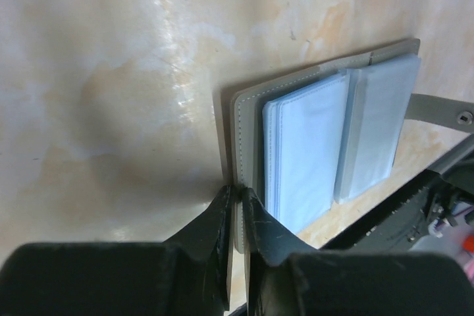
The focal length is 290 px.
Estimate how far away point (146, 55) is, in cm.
10.0
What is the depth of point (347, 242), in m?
0.29
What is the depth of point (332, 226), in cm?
24.2
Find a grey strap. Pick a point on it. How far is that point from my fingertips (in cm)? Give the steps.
Where the fingertips would meet: pixel (236, 195), depth ≈ 14.9 cm
Grey strap: pixel (446, 112), depth ≈ 19.7 cm
Forward = object depth − fingertip depth = 19.7 − 14.9 = 4.8 cm
Right of the fingertips ≈ 14.7 cm
Down from the fingertips ≈ -5.1 cm
Distance = √(forward² + right² + down²) = √(4.8² + 14.7² + (-5.1)²) = 16.3 cm
